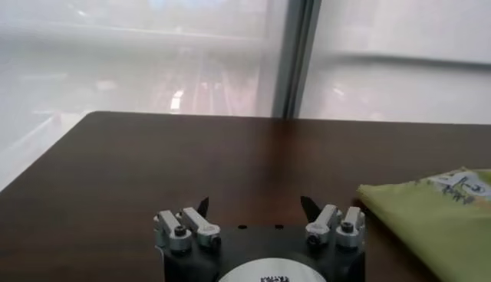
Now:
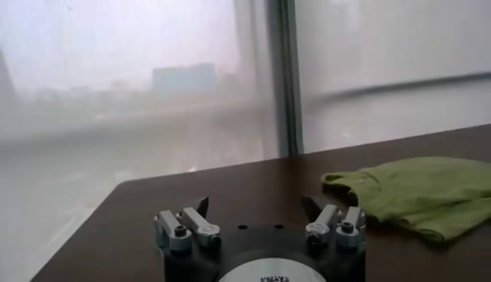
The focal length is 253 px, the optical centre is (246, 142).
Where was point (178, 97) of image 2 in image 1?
[170, 20]
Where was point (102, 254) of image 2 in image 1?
[56, 201]
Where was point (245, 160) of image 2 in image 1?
[235, 109]
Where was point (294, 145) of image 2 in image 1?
[292, 104]
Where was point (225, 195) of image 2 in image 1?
[207, 153]
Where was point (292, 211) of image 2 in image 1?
[277, 189]
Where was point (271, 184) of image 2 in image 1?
[260, 149]
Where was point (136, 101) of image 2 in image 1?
[118, 14]
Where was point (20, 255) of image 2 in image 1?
out of view
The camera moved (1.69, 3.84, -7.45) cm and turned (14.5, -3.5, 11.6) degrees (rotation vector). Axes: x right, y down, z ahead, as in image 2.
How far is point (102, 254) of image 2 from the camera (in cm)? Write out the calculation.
Match in image 1: (56, 201)
Lens distortion: small
With the camera's turn undone = (56, 201) rotated by (-14.5, 3.5, -11.6) degrees = (82, 310)
Disparity in y = 310 - 254 = 56 px
Pixels from centre = 310 - 142 = 168 px
Depth = (focal length * move down - pixels from centre * move ahead) / disparity = (253 * 3.84 - 168 * (-7.45)) / 56 = (971.52 - (-1251.6)) / 56 = 2223.12 / 56 = 39.7 cm
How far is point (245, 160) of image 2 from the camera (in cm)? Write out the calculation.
Match in image 1: (235, 109)
Lens distortion: small
With the camera's turn undone = (235, 109) rotated by (-14.5, 3.5, -11.6) degrees = (251, 174)
Disparity in y = 174 - 160 = 14 px
Pixels from centre = 174 - 142 = 32 px
Depth = (focal length * move down - pixels from centre * move ahead) / disparity = (253 * 3.84 - 32 * (-7.45)) / 14 = (971.52 - (-238.4)) / 14 = 1209.92 / 14 = 86.4 cm
